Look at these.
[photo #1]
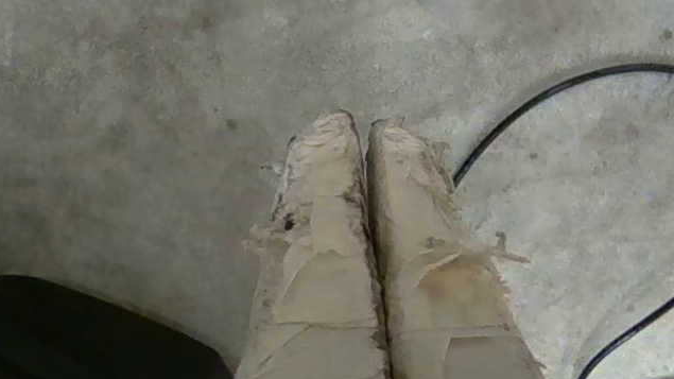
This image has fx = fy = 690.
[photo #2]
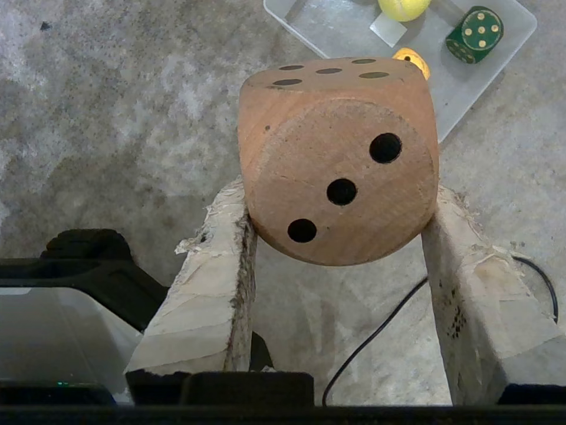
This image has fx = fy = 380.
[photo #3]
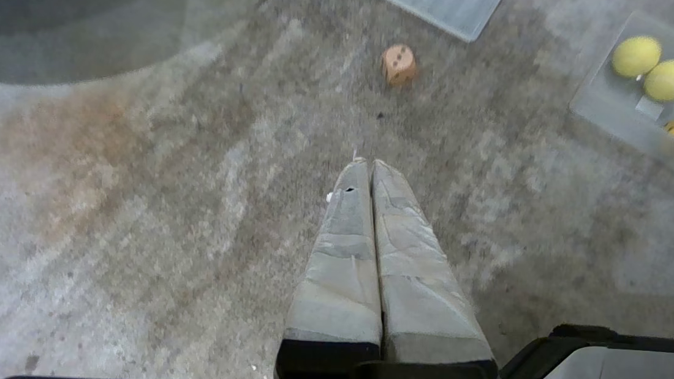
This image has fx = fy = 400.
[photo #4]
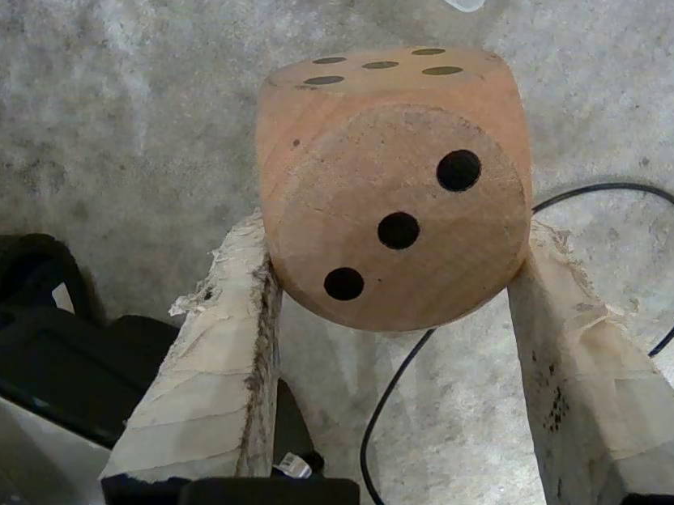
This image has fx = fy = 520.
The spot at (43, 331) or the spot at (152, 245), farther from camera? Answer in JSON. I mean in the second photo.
{"answer": "spot at (152, 245)"}

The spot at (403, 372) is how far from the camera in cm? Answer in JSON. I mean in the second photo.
{"answer_cm": 58.0}

